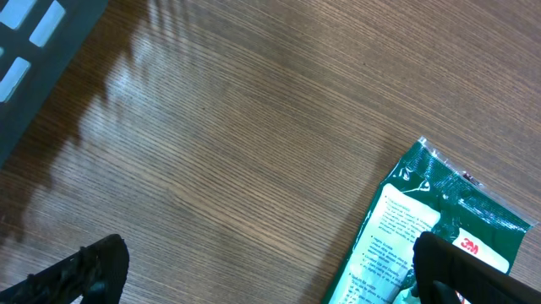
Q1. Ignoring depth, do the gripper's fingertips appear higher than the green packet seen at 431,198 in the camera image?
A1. no

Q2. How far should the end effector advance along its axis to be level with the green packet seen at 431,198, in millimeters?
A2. 118

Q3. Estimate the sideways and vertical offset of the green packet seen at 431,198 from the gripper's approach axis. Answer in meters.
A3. right 0.134, then down 0.063

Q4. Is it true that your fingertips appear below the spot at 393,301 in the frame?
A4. no

